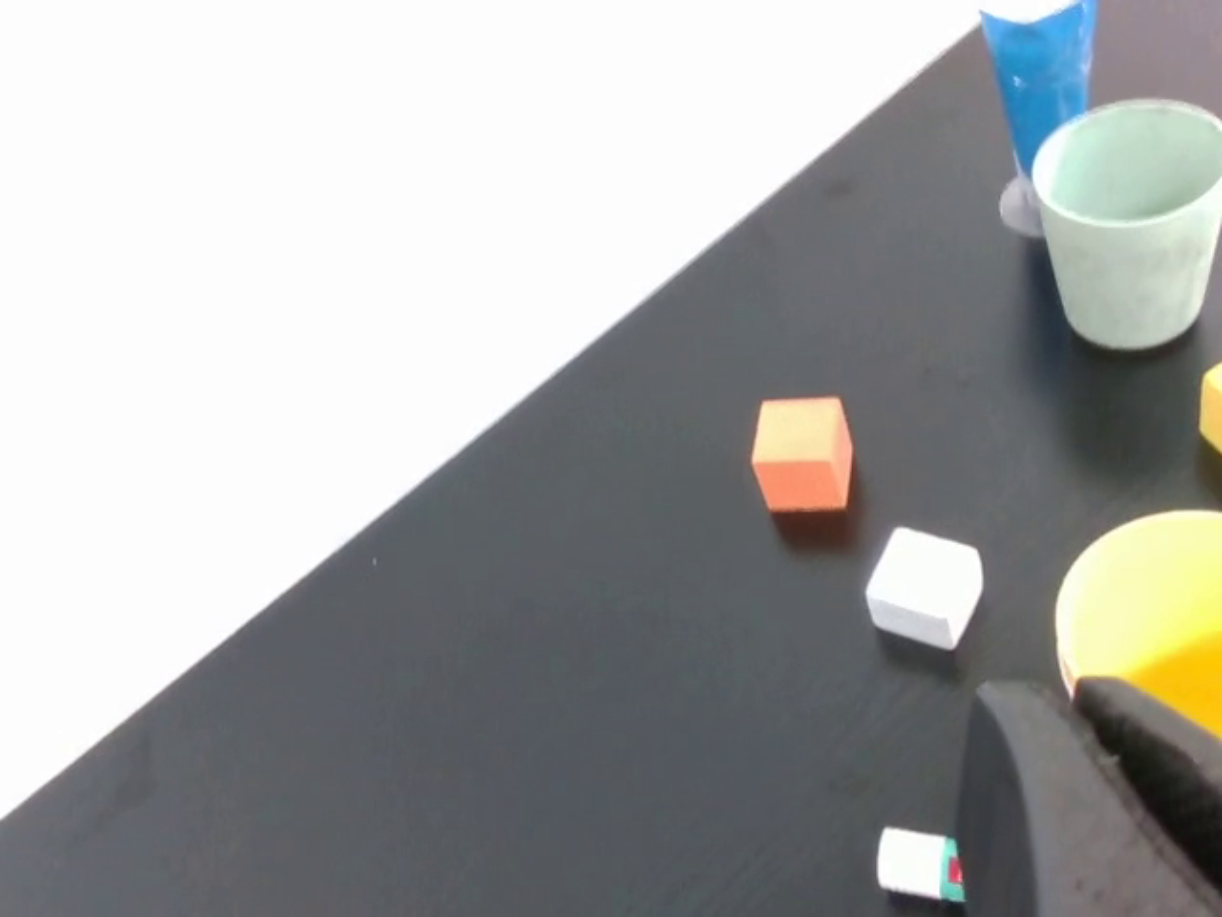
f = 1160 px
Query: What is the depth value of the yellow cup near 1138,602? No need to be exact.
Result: Maybe 0.36 metres.
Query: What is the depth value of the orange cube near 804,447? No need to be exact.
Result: Maybe 0.51 metres.
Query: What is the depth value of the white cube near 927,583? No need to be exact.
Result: Maybe 0.46 metres.
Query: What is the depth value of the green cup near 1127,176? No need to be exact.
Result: Maybe 0.53 metres.
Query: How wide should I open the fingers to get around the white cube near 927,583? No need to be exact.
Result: Just about 0.04 metres.
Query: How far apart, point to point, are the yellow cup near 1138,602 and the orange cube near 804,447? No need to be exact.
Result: Looks like 0.17 metres.
